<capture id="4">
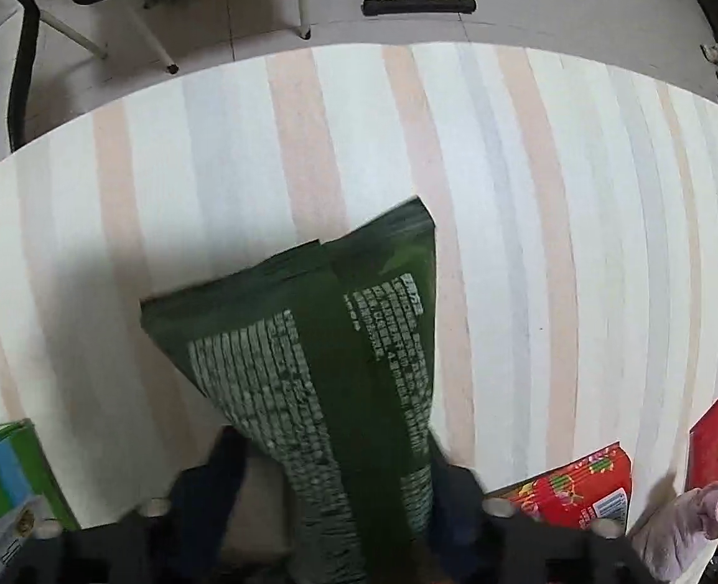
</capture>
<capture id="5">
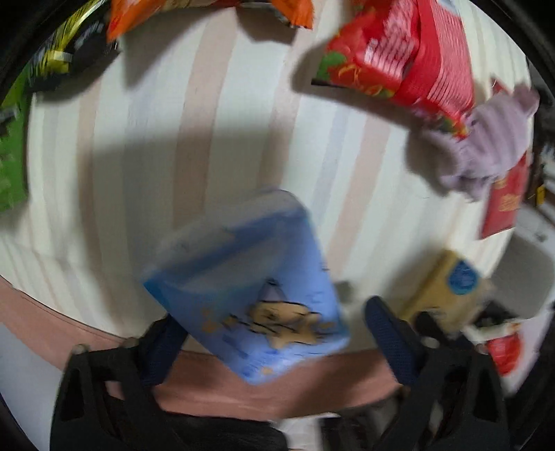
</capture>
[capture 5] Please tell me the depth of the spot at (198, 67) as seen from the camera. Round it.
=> ~0.08 m
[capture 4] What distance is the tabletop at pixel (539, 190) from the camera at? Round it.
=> ~0.11 m
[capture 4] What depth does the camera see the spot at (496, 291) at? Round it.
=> ~0.11 m
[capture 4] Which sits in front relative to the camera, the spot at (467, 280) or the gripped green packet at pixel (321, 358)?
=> the gripped green packet at pixel (321, 358)
